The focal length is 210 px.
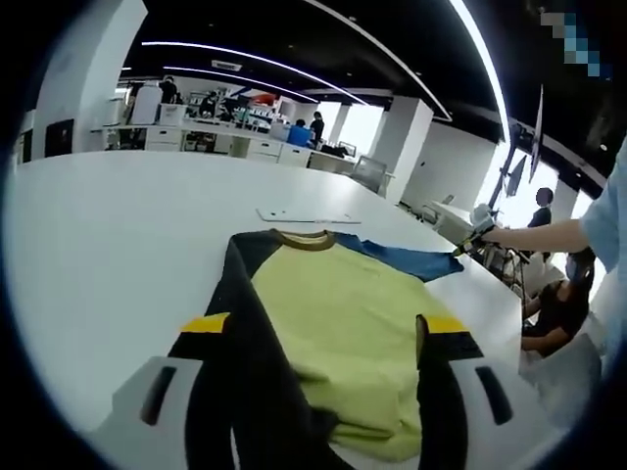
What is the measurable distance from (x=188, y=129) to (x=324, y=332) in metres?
2.25

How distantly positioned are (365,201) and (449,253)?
409 mm

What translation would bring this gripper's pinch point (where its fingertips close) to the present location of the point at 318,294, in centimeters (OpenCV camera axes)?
(-0.4, 3.7, 14.7)

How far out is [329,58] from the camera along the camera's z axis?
10.263 feet

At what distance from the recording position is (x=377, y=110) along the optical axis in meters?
4.77

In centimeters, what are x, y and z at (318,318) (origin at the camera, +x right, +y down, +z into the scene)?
(-0.5, 10.6, 23.0)

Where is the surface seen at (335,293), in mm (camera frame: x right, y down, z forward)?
(17, 90, 283)

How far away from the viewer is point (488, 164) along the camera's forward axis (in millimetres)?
3352

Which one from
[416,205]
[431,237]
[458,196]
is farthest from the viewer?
[416,205]

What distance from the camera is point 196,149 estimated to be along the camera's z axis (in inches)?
140.71

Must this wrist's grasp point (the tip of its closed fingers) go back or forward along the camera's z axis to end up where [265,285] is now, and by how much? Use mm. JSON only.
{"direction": "forward", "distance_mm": 128}

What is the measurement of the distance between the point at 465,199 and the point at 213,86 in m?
7.31

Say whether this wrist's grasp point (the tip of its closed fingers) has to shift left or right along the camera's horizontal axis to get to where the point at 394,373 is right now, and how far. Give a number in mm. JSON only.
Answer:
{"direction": "right", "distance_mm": 78}

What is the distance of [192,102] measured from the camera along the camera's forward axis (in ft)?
13.39

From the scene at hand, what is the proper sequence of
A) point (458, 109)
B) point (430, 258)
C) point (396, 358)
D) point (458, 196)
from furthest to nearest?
point (458, 196), point (458, 109), point (430, 258), point (396, 358)

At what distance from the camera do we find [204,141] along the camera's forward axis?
363.4 cm

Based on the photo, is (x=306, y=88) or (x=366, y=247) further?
(x=306, y=88)

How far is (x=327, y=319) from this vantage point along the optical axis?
233 millimetres

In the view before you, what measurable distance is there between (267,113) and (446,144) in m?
4.75

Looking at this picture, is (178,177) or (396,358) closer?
(396,358)

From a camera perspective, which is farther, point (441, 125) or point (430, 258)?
point (441, 125)

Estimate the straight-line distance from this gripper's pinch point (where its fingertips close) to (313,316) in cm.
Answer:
11.9

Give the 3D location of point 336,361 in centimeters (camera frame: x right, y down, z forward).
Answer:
(1.3, 13.1, 17.4)

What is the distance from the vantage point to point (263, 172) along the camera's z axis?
0.75 metres

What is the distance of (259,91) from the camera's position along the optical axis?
5.03m

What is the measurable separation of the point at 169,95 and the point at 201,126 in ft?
6.36

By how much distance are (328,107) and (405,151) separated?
3.25m
